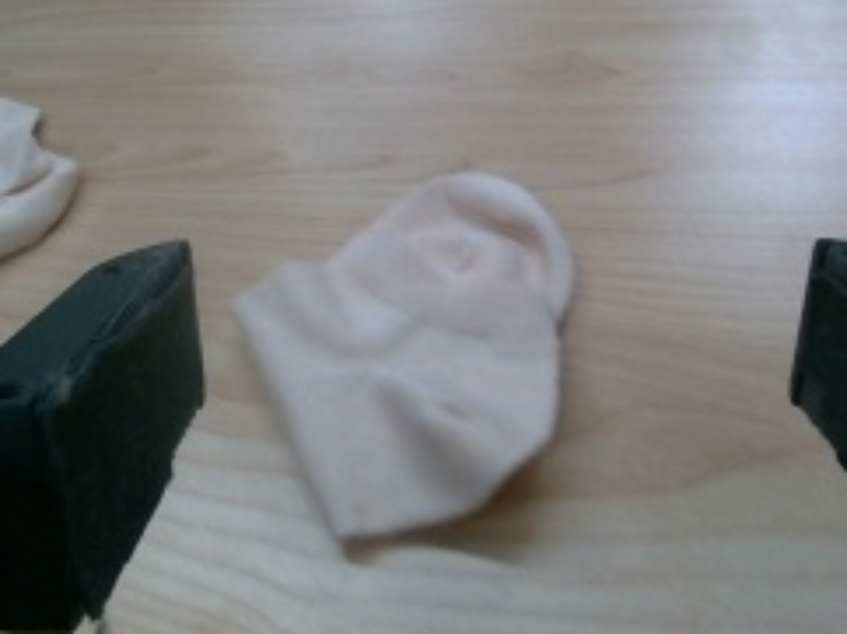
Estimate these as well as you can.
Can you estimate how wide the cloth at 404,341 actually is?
approx. 9.0 centimeters
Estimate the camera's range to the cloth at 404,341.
approx. 21.0 centimeters
